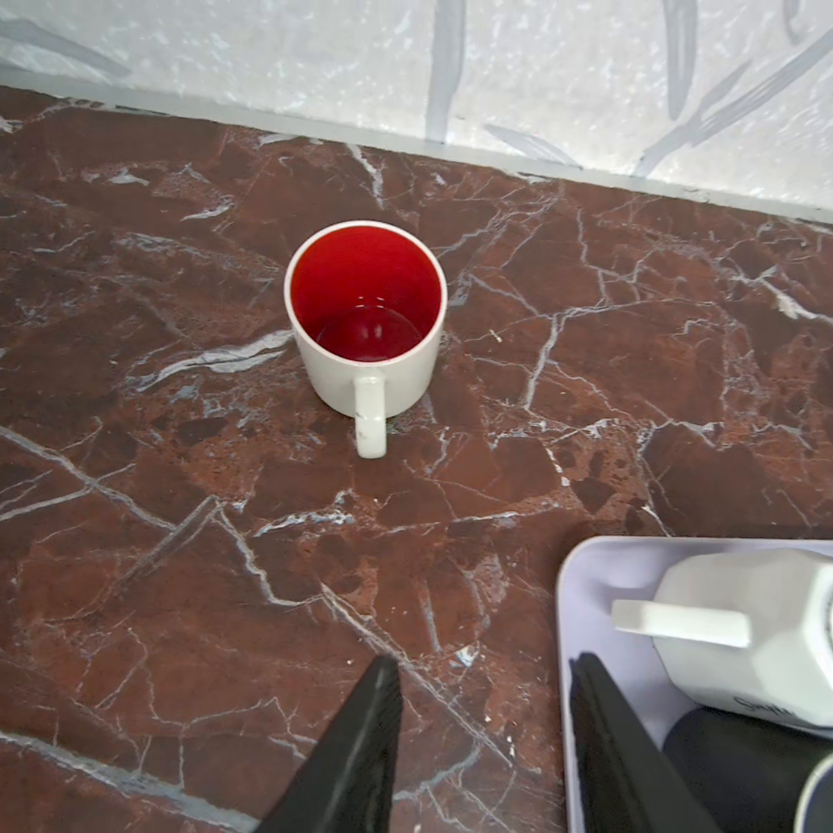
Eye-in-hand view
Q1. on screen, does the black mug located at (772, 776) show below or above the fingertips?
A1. Below

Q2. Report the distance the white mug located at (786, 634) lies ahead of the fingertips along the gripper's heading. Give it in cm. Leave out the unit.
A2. 8.1

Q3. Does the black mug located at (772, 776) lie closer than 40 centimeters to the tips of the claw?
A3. Yes

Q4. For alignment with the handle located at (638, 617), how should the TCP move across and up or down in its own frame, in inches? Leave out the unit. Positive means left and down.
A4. (-3.3, 4.6)

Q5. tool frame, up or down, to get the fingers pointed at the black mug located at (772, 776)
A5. down

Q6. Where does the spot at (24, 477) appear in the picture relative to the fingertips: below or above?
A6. Above

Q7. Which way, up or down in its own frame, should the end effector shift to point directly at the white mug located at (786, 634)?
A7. down

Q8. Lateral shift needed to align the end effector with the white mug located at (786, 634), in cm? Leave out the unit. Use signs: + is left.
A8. -13.5

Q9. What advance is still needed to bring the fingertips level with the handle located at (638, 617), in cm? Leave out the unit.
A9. 11.7

